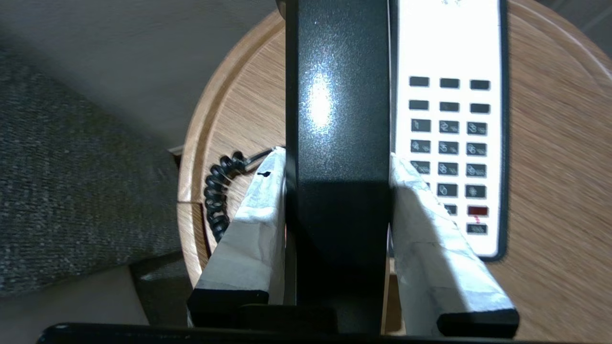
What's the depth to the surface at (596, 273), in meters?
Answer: 0.244
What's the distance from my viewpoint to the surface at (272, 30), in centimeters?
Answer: 28.5
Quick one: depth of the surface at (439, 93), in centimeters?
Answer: 22.4
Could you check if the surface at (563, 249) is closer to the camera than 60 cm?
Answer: yes
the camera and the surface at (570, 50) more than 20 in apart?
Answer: no
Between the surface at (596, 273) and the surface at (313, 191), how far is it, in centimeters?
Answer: 27.2
